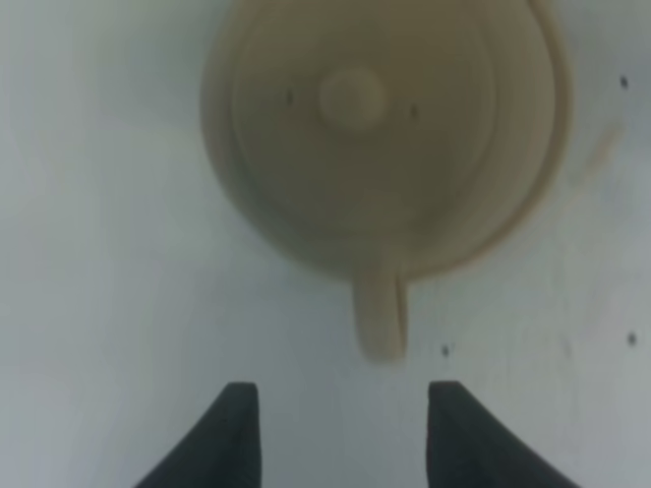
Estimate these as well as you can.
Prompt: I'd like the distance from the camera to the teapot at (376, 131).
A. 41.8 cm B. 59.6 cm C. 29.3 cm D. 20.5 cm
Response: D

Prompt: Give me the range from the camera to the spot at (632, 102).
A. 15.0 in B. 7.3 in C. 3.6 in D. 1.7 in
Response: B

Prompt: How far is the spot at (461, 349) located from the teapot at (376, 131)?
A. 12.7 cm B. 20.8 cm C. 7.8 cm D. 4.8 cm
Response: C

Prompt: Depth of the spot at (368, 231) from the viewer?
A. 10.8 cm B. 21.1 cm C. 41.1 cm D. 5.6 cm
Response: B

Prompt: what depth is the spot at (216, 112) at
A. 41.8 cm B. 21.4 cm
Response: B

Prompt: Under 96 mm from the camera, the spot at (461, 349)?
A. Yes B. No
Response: B

